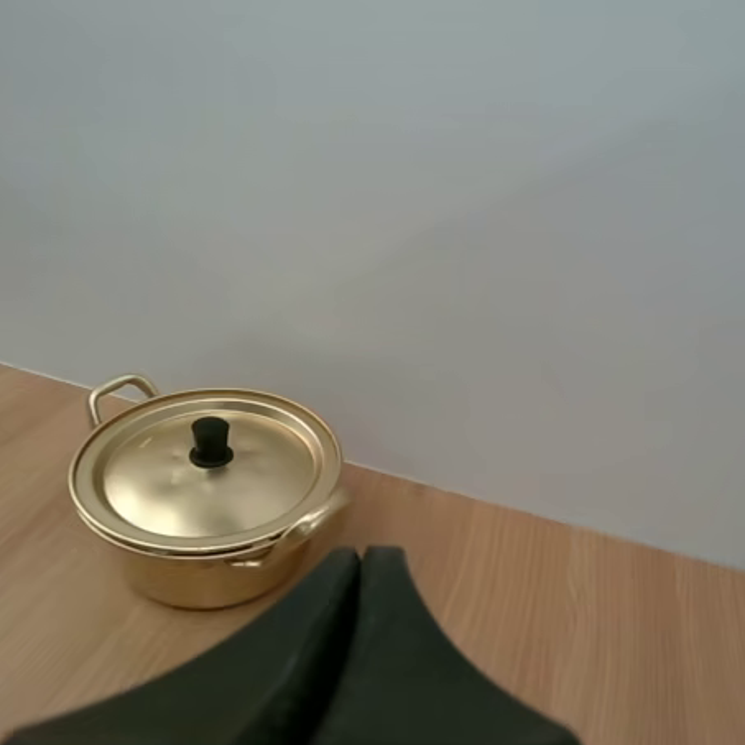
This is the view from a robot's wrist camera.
Question: How wide does the pot at pixel x=209, y=485 measure? Answer in mm. Roughly is fine. Tell me briefly.
Answer: About 169 millimeters.

